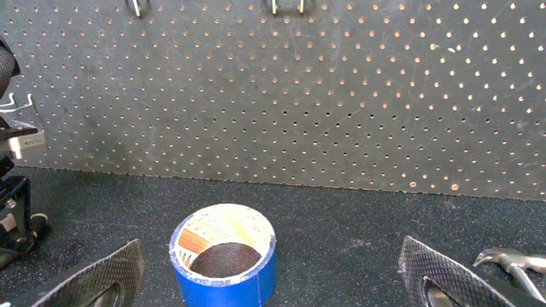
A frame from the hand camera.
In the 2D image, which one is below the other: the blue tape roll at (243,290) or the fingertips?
the blue tape roll at (243,290)
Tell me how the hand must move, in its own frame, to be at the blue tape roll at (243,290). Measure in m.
left: 0.023, down: 0.120 and forward: 0.067
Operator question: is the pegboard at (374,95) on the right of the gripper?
yes
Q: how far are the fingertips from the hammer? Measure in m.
0.284
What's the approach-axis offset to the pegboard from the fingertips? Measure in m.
0.238
